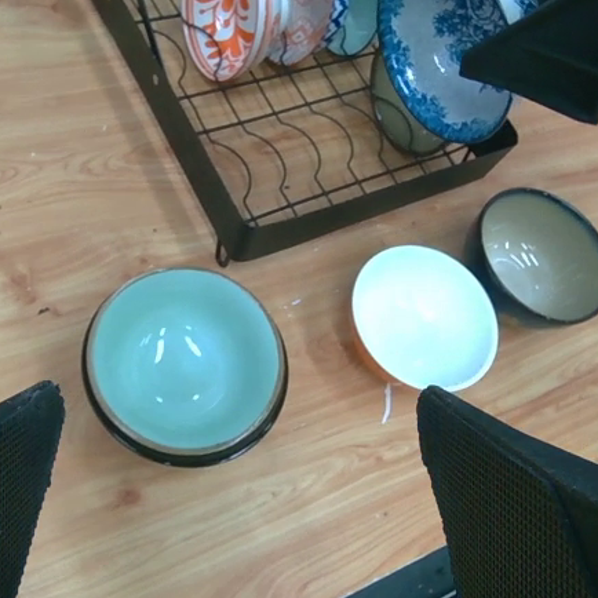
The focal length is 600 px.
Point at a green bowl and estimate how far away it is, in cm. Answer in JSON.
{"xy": [183, 342], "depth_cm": 40.3}
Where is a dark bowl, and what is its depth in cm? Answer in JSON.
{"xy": [536, 250], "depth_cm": 51.6}
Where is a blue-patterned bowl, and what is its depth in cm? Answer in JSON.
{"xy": [438, 15], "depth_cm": 38.5}
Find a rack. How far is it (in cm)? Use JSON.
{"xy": [296, 170], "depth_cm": 53.1}
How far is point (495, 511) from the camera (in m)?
0.103
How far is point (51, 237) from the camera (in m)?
0.454
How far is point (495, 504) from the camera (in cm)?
10.3
